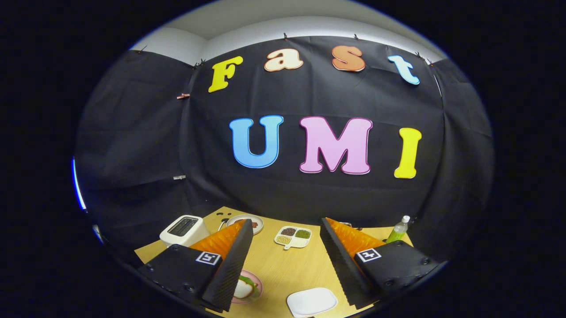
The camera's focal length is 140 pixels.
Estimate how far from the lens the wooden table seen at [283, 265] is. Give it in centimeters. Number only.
42.2
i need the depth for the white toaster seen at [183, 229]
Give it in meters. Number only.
0.379
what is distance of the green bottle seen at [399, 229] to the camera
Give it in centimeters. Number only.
39.9
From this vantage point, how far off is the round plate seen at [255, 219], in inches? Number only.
29.1
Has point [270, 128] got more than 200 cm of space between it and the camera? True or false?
false
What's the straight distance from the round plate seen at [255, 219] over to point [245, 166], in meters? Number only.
0.357
